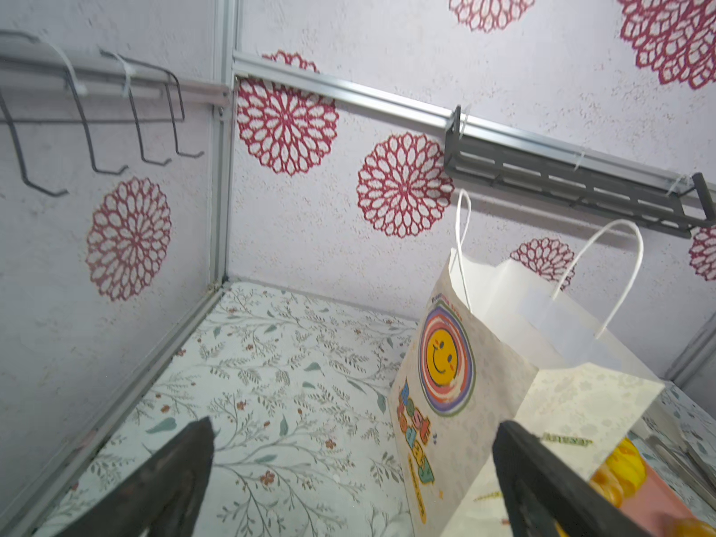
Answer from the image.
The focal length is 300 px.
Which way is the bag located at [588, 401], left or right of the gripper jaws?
right

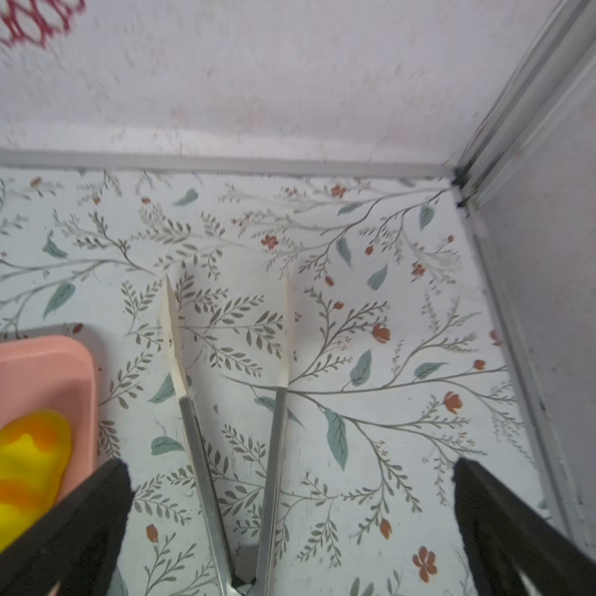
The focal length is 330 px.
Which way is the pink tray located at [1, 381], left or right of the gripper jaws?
left

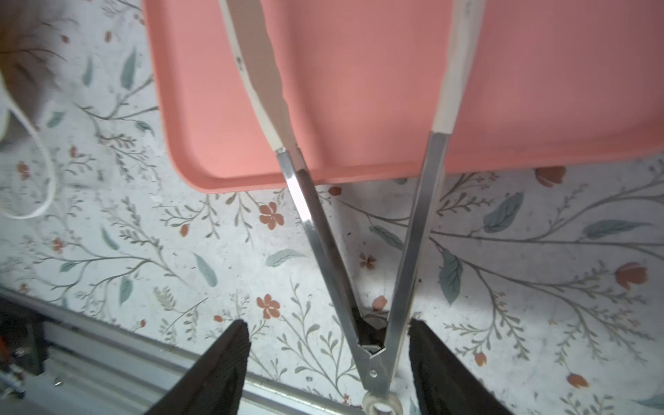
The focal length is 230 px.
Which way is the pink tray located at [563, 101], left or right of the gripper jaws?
right

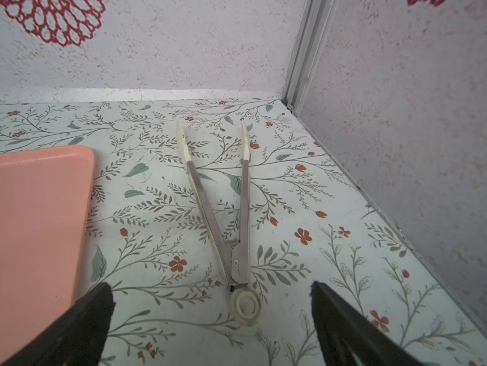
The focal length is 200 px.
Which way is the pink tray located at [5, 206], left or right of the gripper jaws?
left

